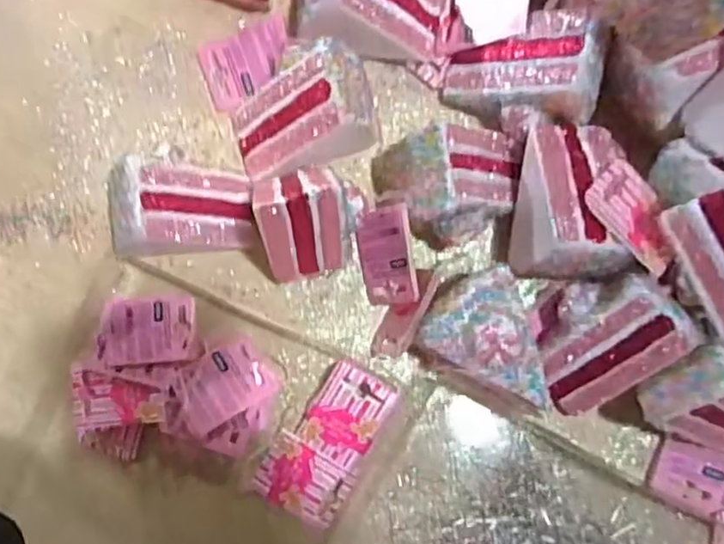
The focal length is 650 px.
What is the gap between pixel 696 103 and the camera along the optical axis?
1.345 feet

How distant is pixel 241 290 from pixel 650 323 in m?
0.242

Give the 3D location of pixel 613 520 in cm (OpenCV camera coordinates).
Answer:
(16.0, 16.2, 43.0)

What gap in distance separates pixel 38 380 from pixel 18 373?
14 mm

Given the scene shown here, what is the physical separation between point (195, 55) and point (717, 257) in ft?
1.079

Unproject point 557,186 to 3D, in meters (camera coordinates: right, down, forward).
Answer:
(0.107, -0.045, 0.399)

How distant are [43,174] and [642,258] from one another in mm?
370

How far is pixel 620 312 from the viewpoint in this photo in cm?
39.1

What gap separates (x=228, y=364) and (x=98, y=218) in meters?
0.133

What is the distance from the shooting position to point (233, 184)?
0.422m

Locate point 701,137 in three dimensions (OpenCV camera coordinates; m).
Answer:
(0.184, -0.071, 0.407)

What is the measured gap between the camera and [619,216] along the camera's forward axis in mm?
388

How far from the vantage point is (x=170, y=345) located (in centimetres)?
40.6

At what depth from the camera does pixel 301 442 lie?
41.4 centimetres

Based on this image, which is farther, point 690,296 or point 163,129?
point 163,129

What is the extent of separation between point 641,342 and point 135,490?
12.86 inches

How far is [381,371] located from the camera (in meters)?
0.429

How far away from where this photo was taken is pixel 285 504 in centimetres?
41.1

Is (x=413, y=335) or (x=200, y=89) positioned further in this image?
(x=200, y=89)

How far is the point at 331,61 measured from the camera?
1.271 ft
